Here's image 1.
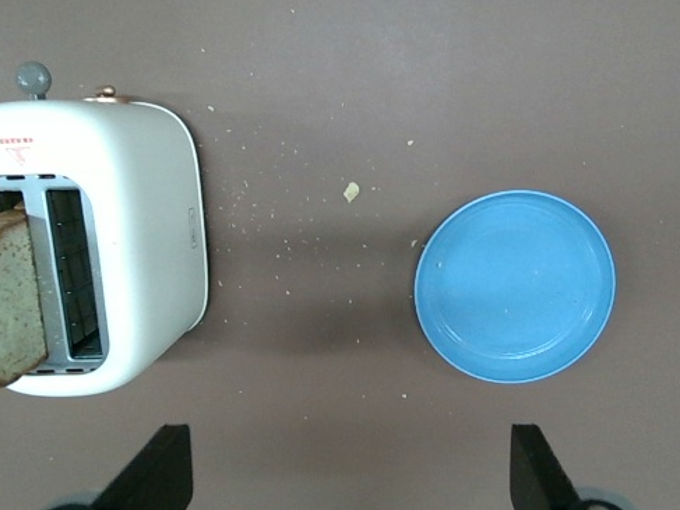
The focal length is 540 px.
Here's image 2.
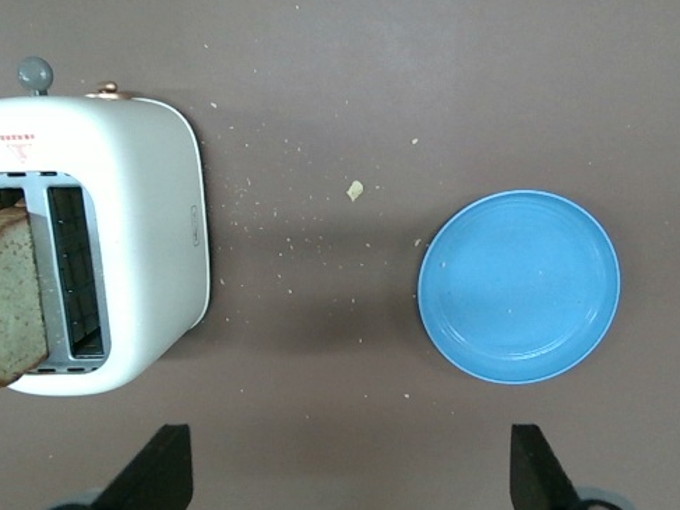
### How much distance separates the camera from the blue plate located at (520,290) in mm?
Around 551mm.

